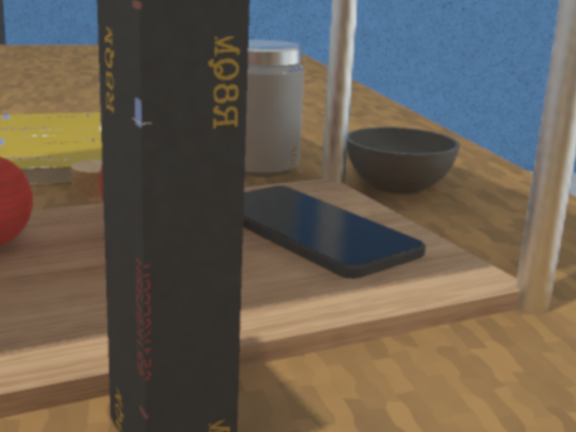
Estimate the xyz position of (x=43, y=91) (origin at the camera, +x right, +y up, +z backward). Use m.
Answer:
(-0.324, 0.165, -0.963)

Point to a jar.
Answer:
(273,108)

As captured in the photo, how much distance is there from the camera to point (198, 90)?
23.1 cm

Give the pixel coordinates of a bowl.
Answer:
(401, 166)

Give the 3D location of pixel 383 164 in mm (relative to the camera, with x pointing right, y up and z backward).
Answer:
(74, 40, -587)

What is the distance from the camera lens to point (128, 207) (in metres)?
0.249

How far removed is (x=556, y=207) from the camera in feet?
1.318

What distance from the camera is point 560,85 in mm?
382

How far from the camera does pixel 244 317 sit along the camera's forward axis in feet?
1.233

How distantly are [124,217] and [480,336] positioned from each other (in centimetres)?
21.8

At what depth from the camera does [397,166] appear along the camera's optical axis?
58.4 centimetres

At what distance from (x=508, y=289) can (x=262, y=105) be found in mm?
273

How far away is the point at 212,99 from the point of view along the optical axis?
23.5cm

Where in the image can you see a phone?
(326, 233)

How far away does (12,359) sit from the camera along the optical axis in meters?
0.327

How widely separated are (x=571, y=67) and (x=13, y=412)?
1.005ft

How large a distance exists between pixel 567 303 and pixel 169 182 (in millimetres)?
287
